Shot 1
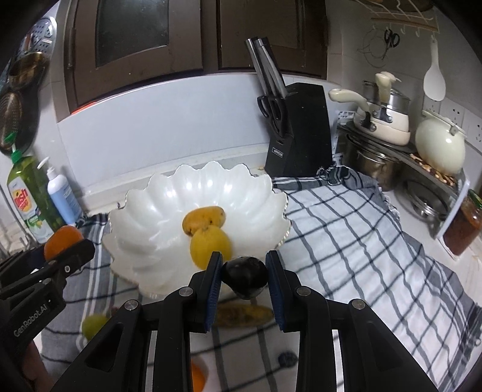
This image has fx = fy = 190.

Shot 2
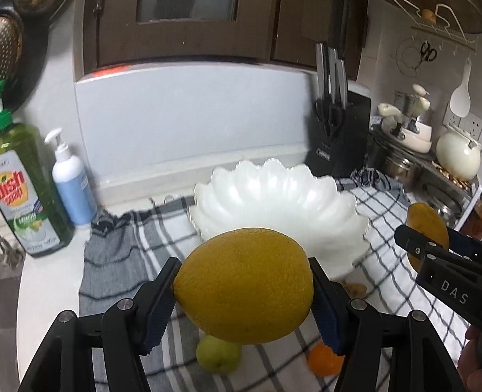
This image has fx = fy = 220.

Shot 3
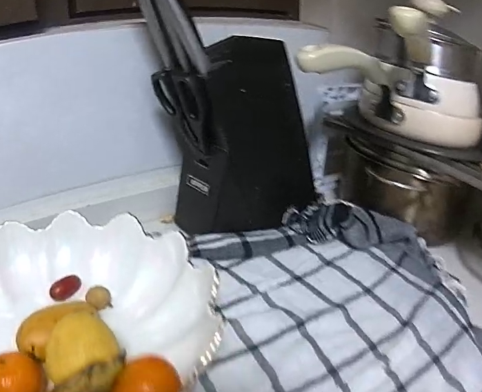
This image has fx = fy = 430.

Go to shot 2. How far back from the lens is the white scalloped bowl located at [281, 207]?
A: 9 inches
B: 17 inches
B: 17 inches
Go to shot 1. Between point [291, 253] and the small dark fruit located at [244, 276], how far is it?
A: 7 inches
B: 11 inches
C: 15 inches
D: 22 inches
A: 7 inches
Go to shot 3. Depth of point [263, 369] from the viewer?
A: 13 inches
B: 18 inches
A: 13 inches
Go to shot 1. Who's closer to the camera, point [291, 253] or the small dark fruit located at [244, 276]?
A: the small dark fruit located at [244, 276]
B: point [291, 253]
A: the small dark fruit located at [244, 276]
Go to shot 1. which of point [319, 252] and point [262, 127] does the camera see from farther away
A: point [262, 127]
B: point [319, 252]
A: point [262, 127]
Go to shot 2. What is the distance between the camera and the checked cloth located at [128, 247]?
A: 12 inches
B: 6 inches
A: 12 inches
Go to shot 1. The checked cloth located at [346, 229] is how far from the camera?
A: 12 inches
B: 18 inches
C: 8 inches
A: 12 inches
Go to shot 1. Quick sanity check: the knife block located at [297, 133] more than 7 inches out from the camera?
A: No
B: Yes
B: Yes
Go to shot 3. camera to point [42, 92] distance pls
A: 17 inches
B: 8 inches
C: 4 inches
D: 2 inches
A: 17 inches
